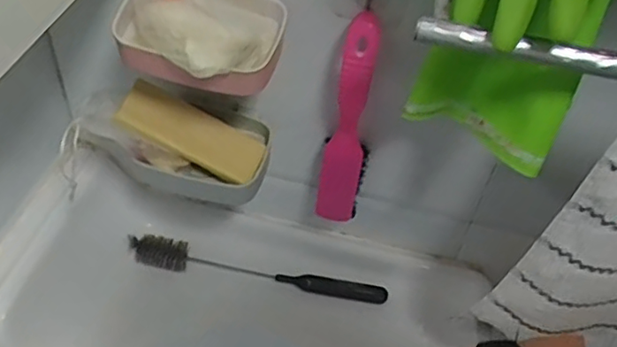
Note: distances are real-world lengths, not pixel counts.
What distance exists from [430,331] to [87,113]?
42.2cm

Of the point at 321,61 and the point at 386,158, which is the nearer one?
the point at 321,61

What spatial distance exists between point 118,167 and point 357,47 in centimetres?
33.9

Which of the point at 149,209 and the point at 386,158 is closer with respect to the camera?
the point at 386,158

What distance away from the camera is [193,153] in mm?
545

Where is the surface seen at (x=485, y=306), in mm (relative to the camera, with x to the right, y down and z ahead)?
(150, 112, 519)

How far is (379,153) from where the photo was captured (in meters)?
0.61

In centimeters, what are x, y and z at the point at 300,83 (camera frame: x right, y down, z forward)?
(-0.8, -8.1, 55.5)

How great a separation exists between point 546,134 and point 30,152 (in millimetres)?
486

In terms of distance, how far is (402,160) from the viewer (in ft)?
2.00

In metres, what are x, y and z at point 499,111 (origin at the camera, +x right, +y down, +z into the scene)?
(0.140, -0.046, 0.450)

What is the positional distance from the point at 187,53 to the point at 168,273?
0.33 metres

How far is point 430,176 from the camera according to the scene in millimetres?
621

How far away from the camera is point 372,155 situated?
0.61m

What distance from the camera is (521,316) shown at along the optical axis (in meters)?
0.50

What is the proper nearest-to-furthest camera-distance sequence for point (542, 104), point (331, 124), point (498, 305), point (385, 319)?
1. point (542, 104)
2. point (498, 305)
3. point (331, 124)
4. point (385, 319)

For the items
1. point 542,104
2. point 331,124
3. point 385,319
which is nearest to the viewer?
point 542,104

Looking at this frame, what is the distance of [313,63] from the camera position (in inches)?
21.12

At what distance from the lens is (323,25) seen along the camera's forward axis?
0.52m

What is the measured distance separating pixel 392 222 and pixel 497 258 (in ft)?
0.40

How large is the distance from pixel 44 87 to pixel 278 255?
0.30m

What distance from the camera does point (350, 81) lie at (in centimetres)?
50.7

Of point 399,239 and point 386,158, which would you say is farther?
point 399,239
